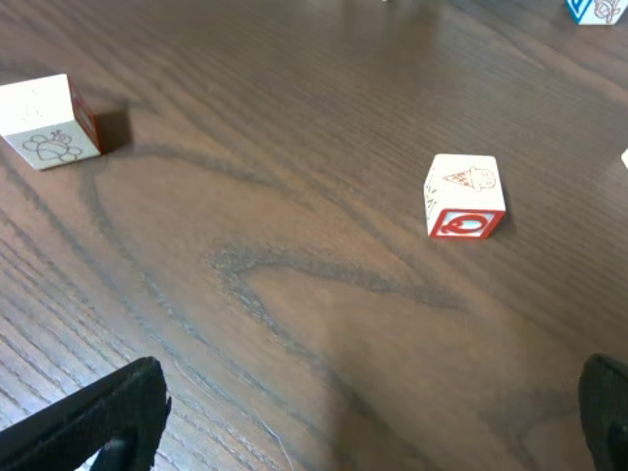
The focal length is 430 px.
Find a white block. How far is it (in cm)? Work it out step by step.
Location: (51, 123)
Endpoints: (33, 79), (56, 165)
Span in pixels = sqrt((56 - 33)**2 + (165 - 79)**2) = 89 px
Real span ~ 4.1 cm
Distance from the camera = focal length * real span / span in pixels = 430 * 4.1 / 89 = 19.8 cm
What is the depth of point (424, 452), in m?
0.17
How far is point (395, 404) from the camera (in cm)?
17.4
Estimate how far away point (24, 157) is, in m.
0.20
